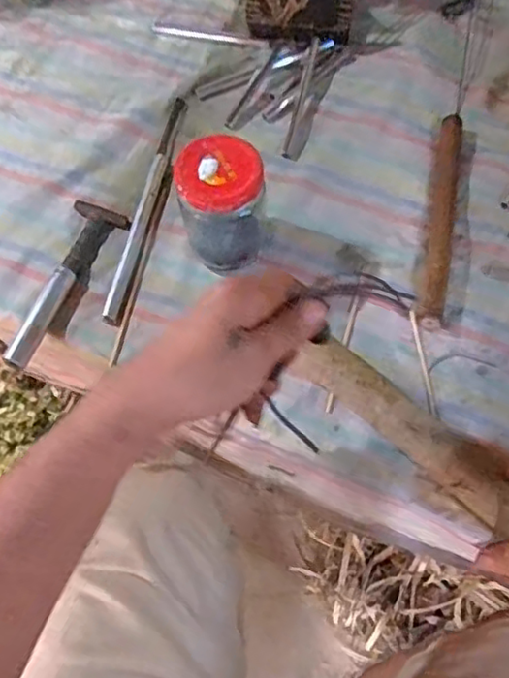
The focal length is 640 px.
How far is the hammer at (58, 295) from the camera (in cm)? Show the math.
Opposite edges: (101, 206), (23, 370)
Physical size across the line of sight ≈ 14.8 cm
Size in the image = √((101 − 23)² + (370 − 206)²) = 182 px
Depth = focal length × physical size ÷ size in the image = 640 × 14.8 ÷ 182 = 52.0 cm
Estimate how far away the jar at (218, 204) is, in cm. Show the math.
Opposite edges: (218, 134), (218, 274)
Physical size across the line of sight ≈ 11.1 cm
Size in the image = 274 − 134 = 140 px
Depth = focal length × physical size ÷ size in the image = 640 × 11.1 ÷ 140 = 50.7 cm
